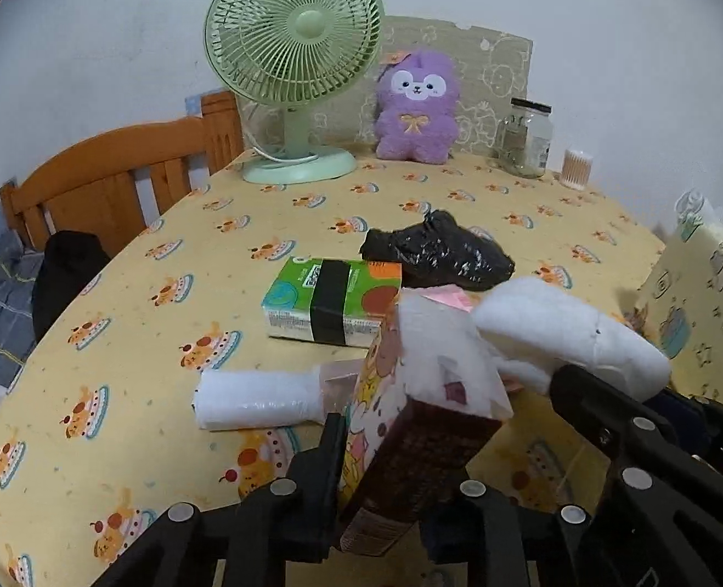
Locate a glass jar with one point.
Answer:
(526, 137)

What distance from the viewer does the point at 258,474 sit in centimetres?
11.9

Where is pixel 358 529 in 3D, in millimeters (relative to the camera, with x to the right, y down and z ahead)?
(-1, 65, 77)

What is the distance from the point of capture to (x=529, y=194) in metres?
0.427

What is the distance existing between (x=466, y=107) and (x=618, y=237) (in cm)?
37.8

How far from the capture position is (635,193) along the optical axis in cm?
58.4

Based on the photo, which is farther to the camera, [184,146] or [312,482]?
[184,146]

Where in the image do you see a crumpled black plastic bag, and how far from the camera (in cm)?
[435, 252], 20.8 cm

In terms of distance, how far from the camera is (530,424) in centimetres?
13.6

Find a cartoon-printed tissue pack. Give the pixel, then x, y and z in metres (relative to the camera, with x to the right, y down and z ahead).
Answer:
(425, 387), at (0.012, 0.017, 0.060)

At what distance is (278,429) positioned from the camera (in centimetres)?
13.7

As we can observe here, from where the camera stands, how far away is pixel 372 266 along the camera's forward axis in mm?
201

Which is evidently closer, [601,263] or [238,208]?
[601,263]

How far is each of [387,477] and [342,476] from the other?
2.1cm

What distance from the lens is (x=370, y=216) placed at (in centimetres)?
32.7

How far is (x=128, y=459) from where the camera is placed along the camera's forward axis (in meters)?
0.116

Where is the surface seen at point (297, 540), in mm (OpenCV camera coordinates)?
(-15, 54, 59)

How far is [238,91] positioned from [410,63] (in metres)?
0.324

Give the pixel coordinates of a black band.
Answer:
(331, 298)

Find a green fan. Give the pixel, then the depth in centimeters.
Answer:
(293, 68), 31.0 centimeters

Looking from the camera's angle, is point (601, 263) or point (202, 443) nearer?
point (202, 443)

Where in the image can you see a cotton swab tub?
[576,169]

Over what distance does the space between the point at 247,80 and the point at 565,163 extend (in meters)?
0.526
